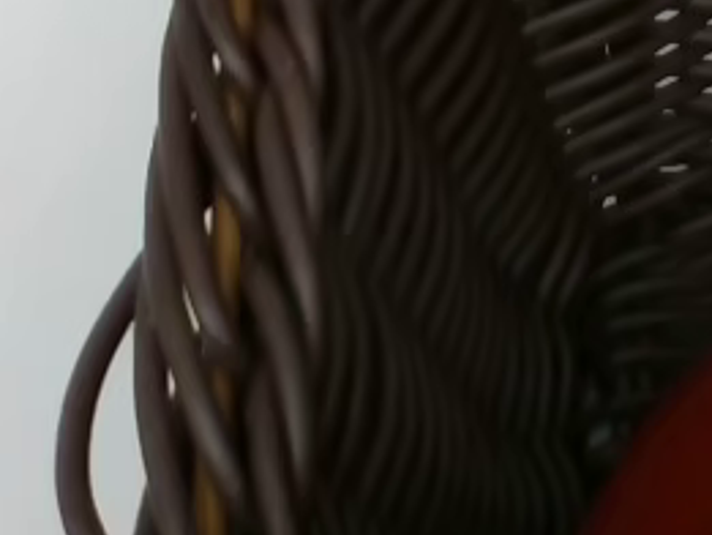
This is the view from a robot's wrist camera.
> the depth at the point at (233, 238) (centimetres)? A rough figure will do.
Looks like 14 cm.
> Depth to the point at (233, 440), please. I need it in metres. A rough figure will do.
0.14 m from the camera.
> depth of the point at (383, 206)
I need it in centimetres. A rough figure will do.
Around 17 cm.
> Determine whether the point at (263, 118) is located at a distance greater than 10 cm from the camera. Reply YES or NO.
YES.
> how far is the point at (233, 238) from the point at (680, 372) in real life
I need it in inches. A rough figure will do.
Straight line: 4 in.
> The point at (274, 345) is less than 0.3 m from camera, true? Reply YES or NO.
YES.
